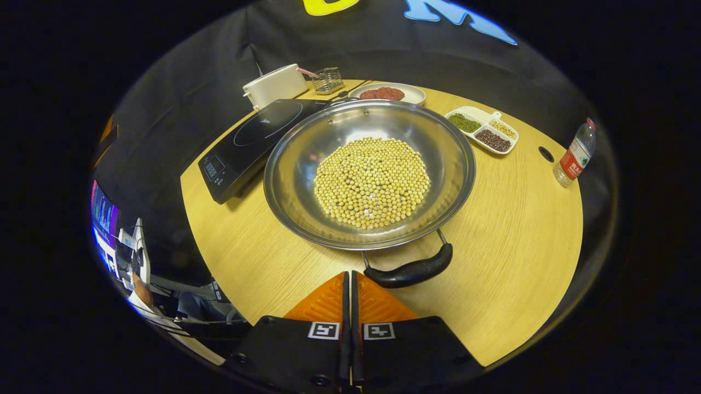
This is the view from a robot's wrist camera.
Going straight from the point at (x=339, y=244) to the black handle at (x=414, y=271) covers 6.9 cm.
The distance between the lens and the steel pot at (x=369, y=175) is 23.9 cm.
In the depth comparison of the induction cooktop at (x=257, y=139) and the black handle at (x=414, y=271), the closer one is the black handle.
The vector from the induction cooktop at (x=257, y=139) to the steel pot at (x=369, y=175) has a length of 26.0 cm.
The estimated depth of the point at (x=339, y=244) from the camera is 14.4 cm.
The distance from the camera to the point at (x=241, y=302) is 19.3 cm.
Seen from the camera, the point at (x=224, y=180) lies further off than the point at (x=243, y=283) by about 5.2 cm.
